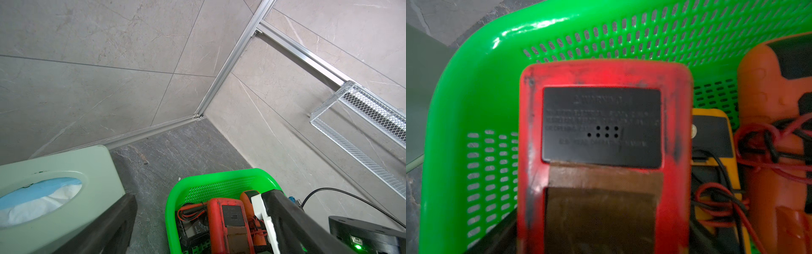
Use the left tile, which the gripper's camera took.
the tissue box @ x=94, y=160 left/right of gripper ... left
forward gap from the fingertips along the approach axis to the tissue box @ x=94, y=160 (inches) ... 4.6
